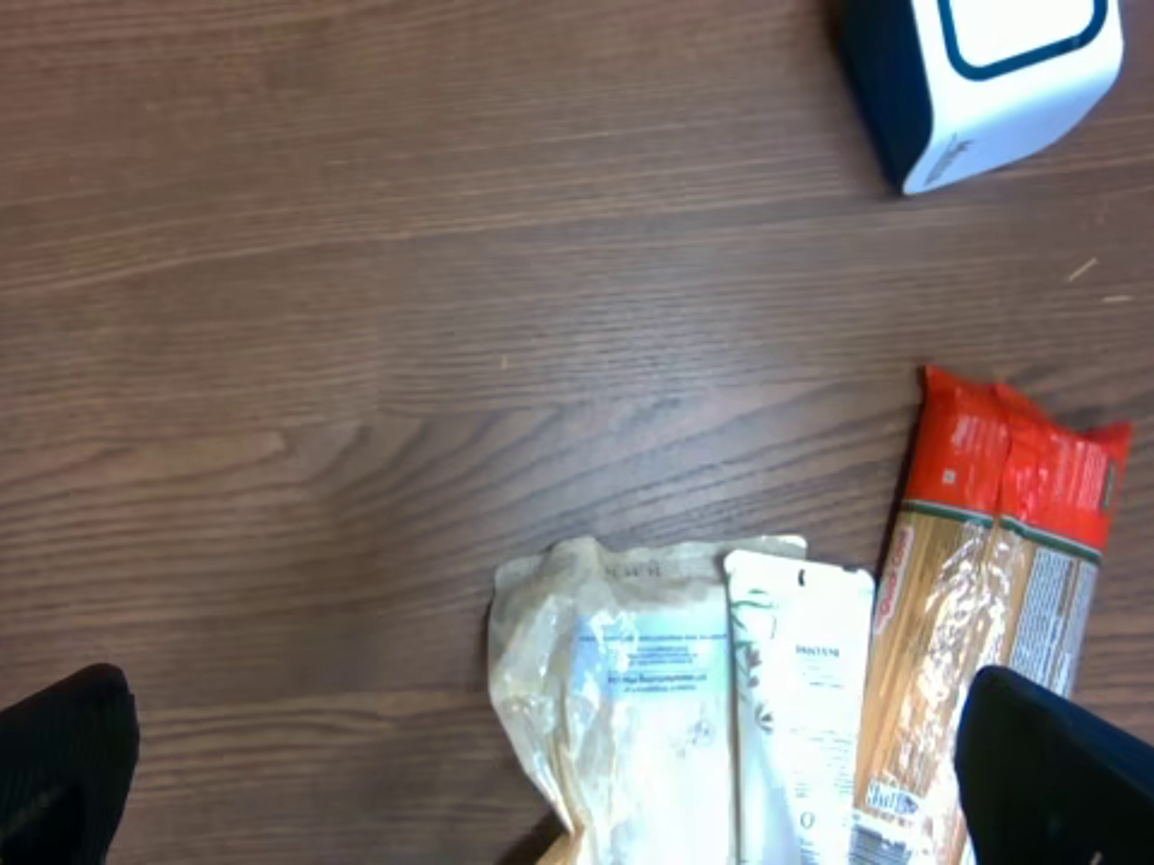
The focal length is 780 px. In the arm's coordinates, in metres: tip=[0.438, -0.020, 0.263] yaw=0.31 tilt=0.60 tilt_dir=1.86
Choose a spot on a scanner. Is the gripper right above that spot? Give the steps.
Scanner: pixel (977, 78)
Spot straight below the gripper: (522, 593)
Error right in the picture ~ 0.186 m
Error up in the picture ~ 0.214 m
Picture right, in the arm's axes = (cos(yaw), sin(yaw)) = (cos(0.31), sin(0.31)) = (0.952, 0.305)
Picture up, in the arm's axes = (-sin(yaw), cos(yaw)) = (-0.305, 0.952)
Move = error right * picture right + error up * picture up = 0.186 * (0.952, 0.305) + 0.214 * (-0.305, 0.952) = (0.112, 0.260) m
New position = tip + move = (0.438, -0.020) + (0.112, 0.260) = (0.550, 0.240) m
Length of the move = sqrt(0.112**2 + 0.260**2) = 0.283 m
Lined up (within 0.02 m)? 0.283 >= 0.02, so no
